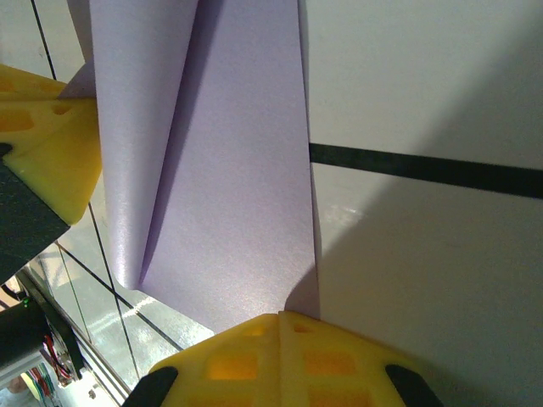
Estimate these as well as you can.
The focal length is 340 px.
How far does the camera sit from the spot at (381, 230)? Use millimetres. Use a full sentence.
From where the picture was taken, the spot at (381, 230) is about 63 mm away.
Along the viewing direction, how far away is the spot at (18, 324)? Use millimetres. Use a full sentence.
From the look of it, the spot at (18, 324) is 382 mm from the camera.
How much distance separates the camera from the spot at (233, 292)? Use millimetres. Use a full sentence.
Measured from the camera, the spot at (233, 292) is 105 mm away.
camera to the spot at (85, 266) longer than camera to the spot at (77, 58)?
yep
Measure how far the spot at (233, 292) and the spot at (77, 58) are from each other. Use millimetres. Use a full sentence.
Going straight from the spot at (233, 292) to the spot at (77, 58) covers 108 mm.
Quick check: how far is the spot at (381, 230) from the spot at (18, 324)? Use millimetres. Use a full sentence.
The estimated distance from the spot at (18, 324) to the spot at (381, 230) is 465 mm.
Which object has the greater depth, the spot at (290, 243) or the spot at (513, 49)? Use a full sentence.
Of the spot at (290, 243) and the spot at (513, 49), the more remote from the camera is the spot at (290, 243).
